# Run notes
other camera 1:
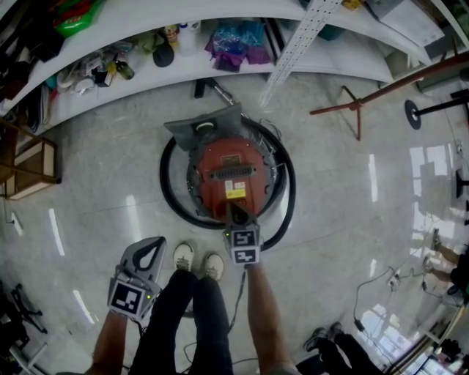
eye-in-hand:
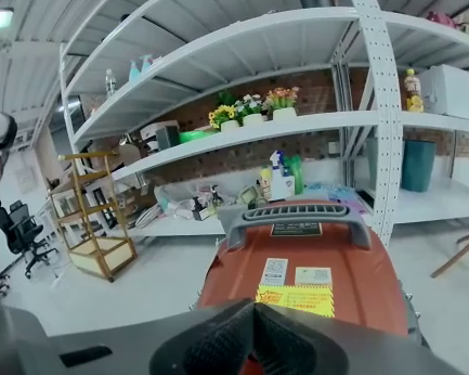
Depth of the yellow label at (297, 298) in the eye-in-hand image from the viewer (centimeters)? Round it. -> 10 cm
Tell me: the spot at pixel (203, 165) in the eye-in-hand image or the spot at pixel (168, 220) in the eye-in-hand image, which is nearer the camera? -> the spot at pixel (168, 220) in the eye-in-hand image
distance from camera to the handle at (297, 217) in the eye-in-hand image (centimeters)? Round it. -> 14 cm
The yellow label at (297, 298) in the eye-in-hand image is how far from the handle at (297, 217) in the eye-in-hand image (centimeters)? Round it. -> 7 cm
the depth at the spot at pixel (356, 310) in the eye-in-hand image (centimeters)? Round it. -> 8 cm
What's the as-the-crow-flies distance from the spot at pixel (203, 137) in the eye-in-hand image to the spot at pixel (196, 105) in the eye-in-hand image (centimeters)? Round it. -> 83 cm
